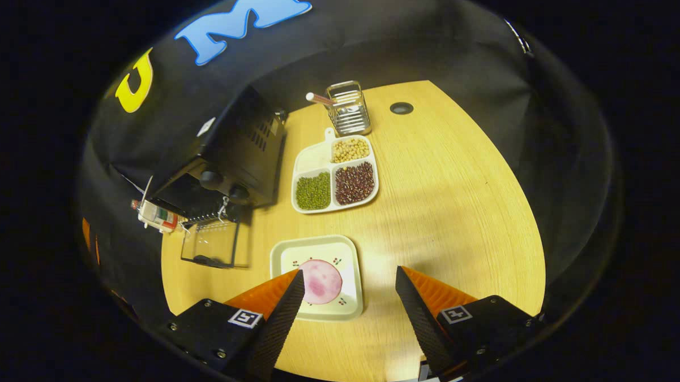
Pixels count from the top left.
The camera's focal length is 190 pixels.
What depth does the camera see the oven at (232,153) at? Roughly is fine. Answer in a sentence. The z-distance from the camera to the oven at (232,153) is 24 centimeters.
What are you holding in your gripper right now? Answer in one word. Nothing
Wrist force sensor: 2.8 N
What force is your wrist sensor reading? My wrist force sensor reads 2.8 N.
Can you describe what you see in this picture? A wooden table holds a black oven with its door open, a divided dish of beans and grains, a metal rack and a tray with a round pink item on it, with two gripper fingers in the foreground.
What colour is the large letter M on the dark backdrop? Light blue
